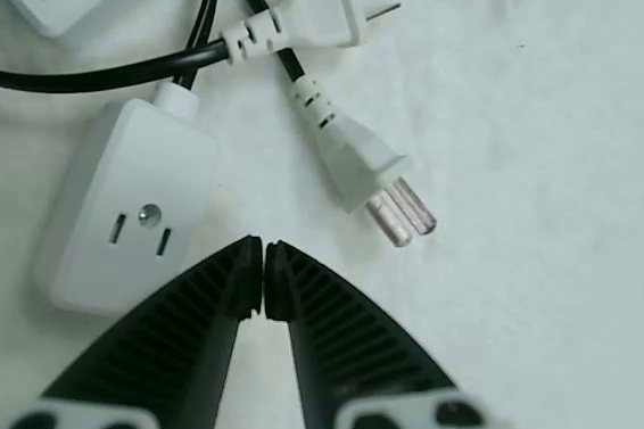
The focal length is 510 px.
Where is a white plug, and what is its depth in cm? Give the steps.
Location: (137, 188)
Edges: (88, 312), (177, 85)
Apparent size = √((177 - 88)² + (312 - 85)²) = 244 px
Physical size ≈ 5.5 cm
Depth = focal length × physical size / apparent size = 510 × 5.5 / 244 = 11.5 cm
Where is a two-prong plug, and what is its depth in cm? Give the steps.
Location: (366, 171)
Edges: (329, 173), (387, 145)
Apparent size = √((387 - 329)² + (173 - 145)²) = 64 px
Physical size ≈ 1.7 cm
Depth = focal length × physical size / apparent size = 510 × 1.7 / 64 = 13.5 cm
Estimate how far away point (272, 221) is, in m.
0.143
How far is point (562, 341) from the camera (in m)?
0.154
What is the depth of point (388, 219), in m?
0.131
